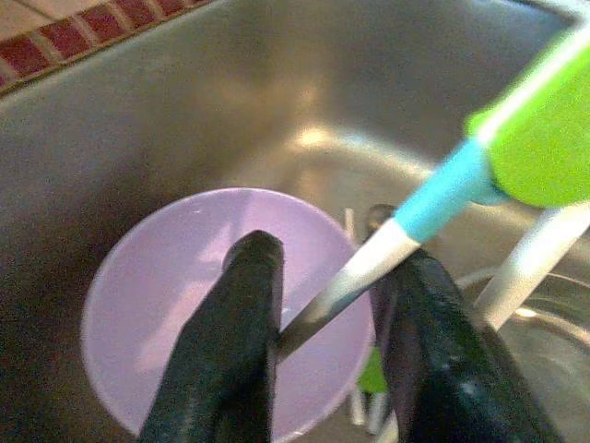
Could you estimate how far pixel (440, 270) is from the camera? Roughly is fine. 0.08 m
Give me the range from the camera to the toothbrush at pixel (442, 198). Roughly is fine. 0.07 m
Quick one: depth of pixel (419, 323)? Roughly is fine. 0.07 m
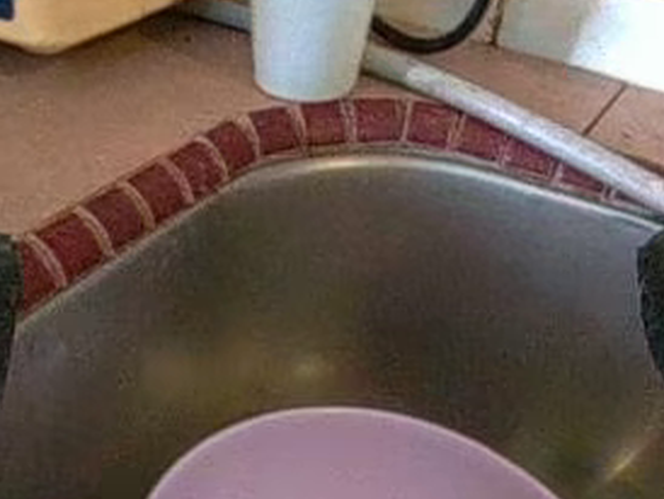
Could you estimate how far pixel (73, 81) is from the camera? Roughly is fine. 0.34 m
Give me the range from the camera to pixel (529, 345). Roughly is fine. 0.33 m
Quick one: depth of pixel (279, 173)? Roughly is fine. 0.32 m
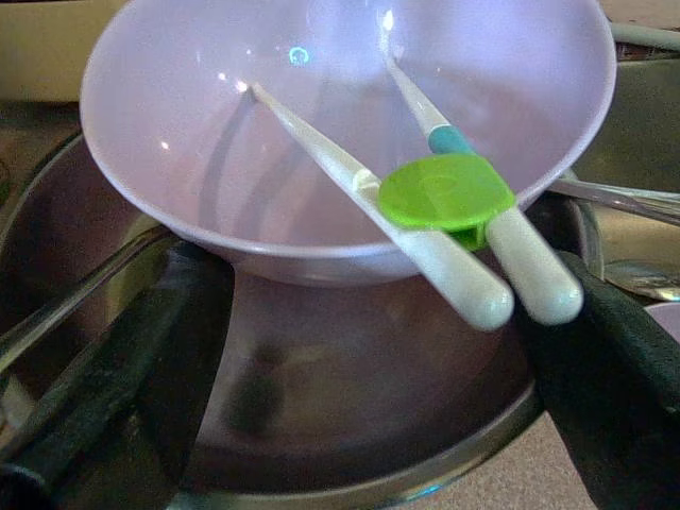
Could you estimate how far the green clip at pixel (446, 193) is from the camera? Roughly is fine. 0.07 m
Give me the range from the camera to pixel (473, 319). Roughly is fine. 0.06 m
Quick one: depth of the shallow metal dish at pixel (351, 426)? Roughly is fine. 0.11 m
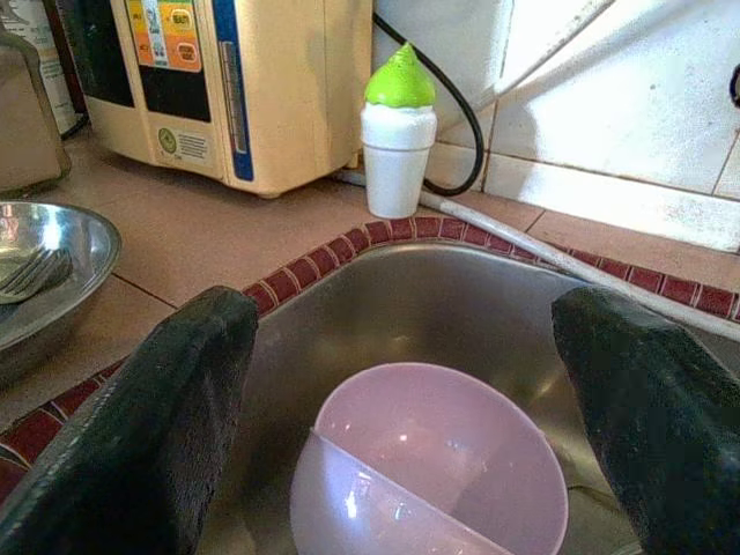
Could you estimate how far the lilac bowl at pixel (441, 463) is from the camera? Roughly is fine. 0.27 m
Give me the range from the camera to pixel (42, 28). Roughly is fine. 0.39 m
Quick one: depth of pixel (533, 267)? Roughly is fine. 0.30 m
